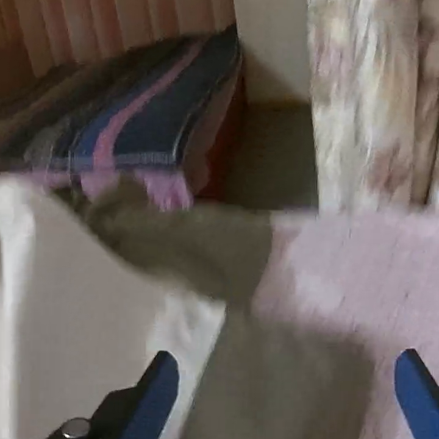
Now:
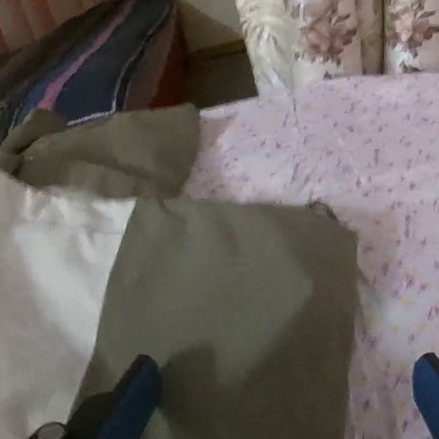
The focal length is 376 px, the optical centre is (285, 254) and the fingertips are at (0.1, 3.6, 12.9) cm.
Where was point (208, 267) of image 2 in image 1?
[278, 373]
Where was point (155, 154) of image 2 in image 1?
[233, 257]
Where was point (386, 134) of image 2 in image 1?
[417, 271]
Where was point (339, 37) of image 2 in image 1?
[396, 173]
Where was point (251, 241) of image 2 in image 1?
[309, 359]
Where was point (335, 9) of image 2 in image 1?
[397, 150]
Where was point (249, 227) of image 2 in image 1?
[305, 344]
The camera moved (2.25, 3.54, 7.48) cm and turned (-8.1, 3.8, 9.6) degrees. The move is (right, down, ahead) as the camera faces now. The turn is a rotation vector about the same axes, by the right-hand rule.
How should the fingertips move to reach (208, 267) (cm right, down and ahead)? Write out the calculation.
Same point in image 1: (278, 373)
Lens distortion: small
Corrected for the turn = (278, 373) rotated by (8.1, -3.8, -9.6) degrees = (269, 319)
Disparity in x = 269 − 208 = 61 px
Pixels from centre = 269 − 285 = -16 px
Depth = (focal length × move right − pixels from centre × move ahead) ÷ disparity = (376 × 2.25 − (-16) × 7.48) ÷ 61 = (846 − (-119.68)) ÷ 61 = 965.68 ÷ 61 = 15.8 cm
Right of the camera = (x − centre x) × depth ÷ focal length = (208 − 285) × 15.8 ÷ 376 = -3.2 cm
Down from the camera = (y − centre y) × depth ÷ focal length = (267 − 254) × 15.8 ÷ 376 = 0.5 cm
From the fingertips = (right, down, depth) − fingertips = (-3.2, 0.5, 15.8) − (0.1, 3.6, 12.9) = (-3.3, -3.1, 2.9) cm
Between the fingers? no
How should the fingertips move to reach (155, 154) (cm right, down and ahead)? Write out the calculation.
Same point in image 1: (233, 257)
Lens distortion: too large to triangulate
Estimated depth ≈ 22.7 cm
Right of the camera ≈ -8.4 cm
Down from the camera ≈ -6.4 cm
From the fingertips = (right, down, depth) − fingertips = (-8.4, -6.4, 22.7) − (0.1, 3.6, 12.9) = (-8.5, -10.0, 9.8) cm
Between the fingers? no
